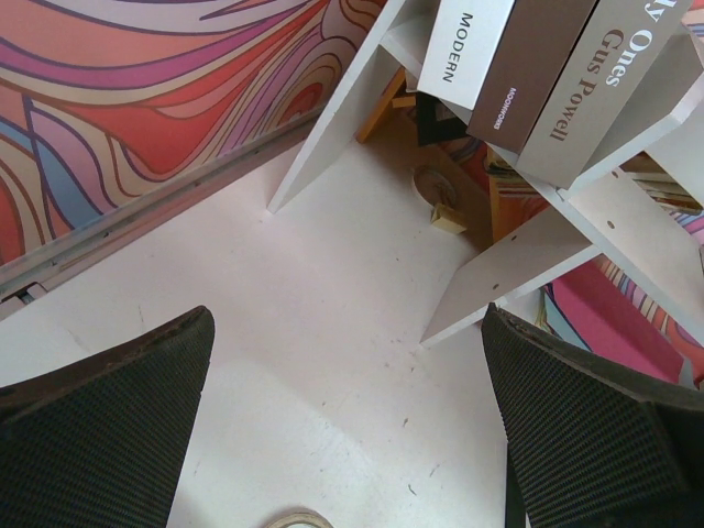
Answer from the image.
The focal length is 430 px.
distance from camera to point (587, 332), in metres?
0.472 m
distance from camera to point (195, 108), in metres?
0.436 m
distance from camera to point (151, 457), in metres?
0.105 m
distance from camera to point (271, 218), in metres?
0.506 m
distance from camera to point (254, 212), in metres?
0.498 m
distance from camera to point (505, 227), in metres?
0.638 m
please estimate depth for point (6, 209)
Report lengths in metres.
0.344 m
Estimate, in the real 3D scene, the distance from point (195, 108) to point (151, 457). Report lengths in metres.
0.405 m
